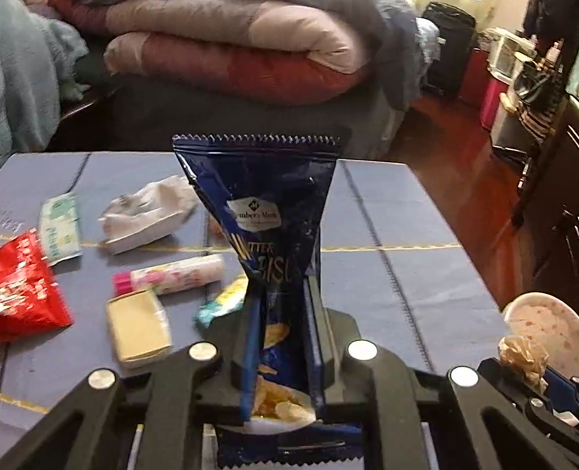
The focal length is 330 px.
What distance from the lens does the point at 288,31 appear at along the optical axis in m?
0.419

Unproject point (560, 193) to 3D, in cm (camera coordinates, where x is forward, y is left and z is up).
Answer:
(86.9, -94.7, 11.5)

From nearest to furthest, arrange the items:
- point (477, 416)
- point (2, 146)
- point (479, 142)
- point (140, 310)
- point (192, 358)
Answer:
point (477, 416), point (192, 358), point (140, 310), point (2, 146), point (479, 142)

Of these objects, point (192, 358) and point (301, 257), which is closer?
point (192, 358)

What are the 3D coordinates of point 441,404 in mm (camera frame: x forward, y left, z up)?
(65, -35, -40)

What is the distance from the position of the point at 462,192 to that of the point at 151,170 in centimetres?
141.0

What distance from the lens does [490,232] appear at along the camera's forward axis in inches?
47.70

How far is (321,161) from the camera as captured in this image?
0.305 feet

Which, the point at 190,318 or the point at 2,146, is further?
the point at 2,146

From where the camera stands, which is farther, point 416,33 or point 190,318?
point 416,33

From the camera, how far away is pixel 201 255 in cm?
28.4

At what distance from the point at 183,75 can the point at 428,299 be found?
533mm

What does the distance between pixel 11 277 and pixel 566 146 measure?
145.2 cm

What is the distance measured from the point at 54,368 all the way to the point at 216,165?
21.0 cm

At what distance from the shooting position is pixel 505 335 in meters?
0.258

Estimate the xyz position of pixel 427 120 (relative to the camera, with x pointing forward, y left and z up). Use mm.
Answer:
(1900, -882, 713)

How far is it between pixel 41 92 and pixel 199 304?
0.543 meters

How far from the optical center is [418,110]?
200.1 centimetres

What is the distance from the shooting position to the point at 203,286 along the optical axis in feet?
0.855

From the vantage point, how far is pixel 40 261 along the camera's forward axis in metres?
0.213

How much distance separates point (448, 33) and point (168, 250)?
265.3cm

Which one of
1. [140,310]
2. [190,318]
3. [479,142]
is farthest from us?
[479,142]

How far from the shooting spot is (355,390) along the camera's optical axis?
0.231 ft
